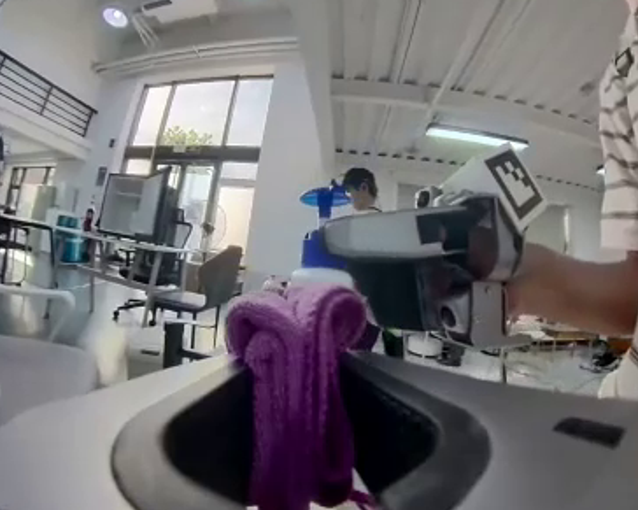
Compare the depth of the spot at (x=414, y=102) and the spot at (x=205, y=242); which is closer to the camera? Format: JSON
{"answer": "spot at (x=414, y=102)"}

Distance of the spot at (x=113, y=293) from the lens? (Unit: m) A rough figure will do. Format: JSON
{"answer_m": 2.6}

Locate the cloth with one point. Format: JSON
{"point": [295, 381]}

